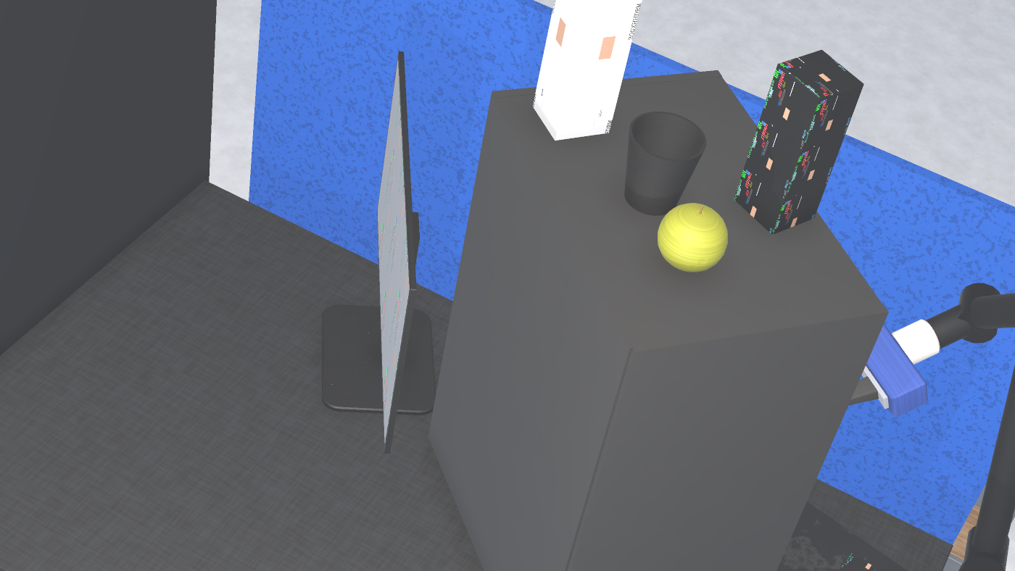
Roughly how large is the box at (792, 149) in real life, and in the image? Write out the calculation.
Real span ≈ 21.0 cm
Edge pixels: (764, 227), (827, 55)
Span in pixels = √((827 − 764)² + (227 − 55)²) = 183 px
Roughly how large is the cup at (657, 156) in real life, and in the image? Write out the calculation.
Real span ≈ 11.7 cm
Edge pixels: (632, 207), (678, 115)
Span in pixels = √((678 − 632)² + (207 − 115)²) = 103 px
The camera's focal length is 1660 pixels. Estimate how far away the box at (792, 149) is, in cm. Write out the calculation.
Distance = focal length × real span / span in pixels = 1660 × 21.0 / 183 = 190.5 cm
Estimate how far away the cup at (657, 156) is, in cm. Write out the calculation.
Distance = focal length × real span / span in pixels = 1660 × 11.7 / 103 = 188.6 cm
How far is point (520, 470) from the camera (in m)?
2.09
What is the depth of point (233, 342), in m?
2.52
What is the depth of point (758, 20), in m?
4.95
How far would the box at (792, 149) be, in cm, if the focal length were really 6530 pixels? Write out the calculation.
Distance = focal length × real span / span in pixels = 6530 × 21.0 / 183 = 749.3 cm
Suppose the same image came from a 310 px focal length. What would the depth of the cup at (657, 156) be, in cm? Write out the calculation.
Distance = focal length × real span / span in pixels = 310 × 11.7 / 103 = 35.2 cm
